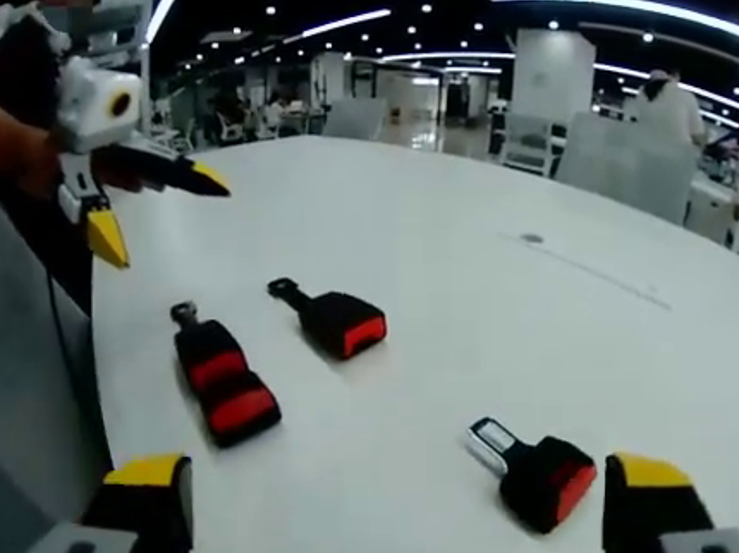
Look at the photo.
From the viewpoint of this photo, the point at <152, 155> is 27.9 centimetres away.
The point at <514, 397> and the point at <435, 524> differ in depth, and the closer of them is the point at <435, 524>.
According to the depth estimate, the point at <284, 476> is 19.5 centimetres from the camera.
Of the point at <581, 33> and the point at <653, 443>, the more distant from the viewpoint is the point at <581, 33>.
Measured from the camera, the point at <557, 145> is 276.2 centimetres away.
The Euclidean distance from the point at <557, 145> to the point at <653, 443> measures 321.6 centimetres.
